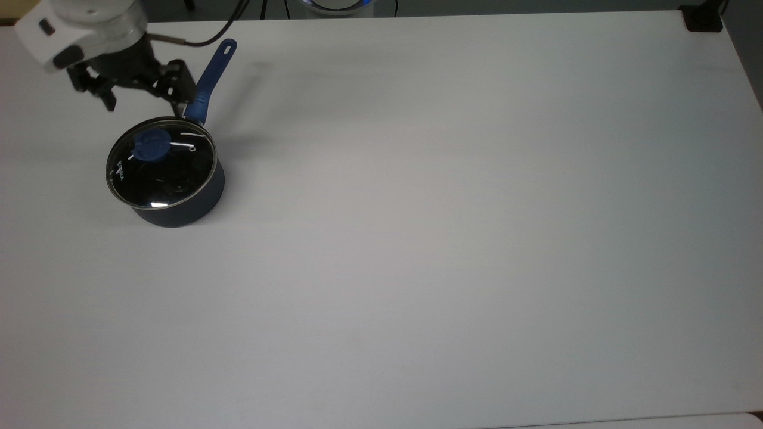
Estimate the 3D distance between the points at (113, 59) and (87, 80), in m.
0.128
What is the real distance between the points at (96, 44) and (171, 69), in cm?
11.2
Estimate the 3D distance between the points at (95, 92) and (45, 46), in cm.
16.1
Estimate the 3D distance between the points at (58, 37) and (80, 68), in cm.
12.7
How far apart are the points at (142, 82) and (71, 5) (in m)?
0.152
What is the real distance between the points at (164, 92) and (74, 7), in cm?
17.8
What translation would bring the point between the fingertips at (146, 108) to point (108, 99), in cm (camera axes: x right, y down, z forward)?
-4.0, -0.7, -2.6
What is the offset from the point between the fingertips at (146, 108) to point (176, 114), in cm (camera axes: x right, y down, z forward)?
4.7, 1.0, -1.0
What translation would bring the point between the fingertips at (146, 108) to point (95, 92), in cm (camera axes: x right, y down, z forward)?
-4.4, -1.1, -5.2
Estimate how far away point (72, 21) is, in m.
0.536
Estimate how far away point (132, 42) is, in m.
0.587
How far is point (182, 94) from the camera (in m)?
0.696
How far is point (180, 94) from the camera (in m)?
0.697
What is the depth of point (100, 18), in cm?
53.8
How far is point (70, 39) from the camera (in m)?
0.543
